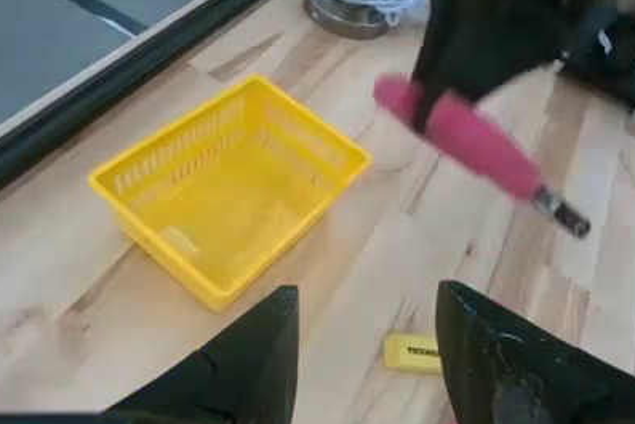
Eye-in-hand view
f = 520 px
How far is the yellow tray at column 224, row 184 in front of your fingers, counting only the direction they point in millimetres? around 281 millimeters
Must the end effector translate rightward to align with the yellow tray at column 224, row 184? Write 1 for yes and 0 for no. 0
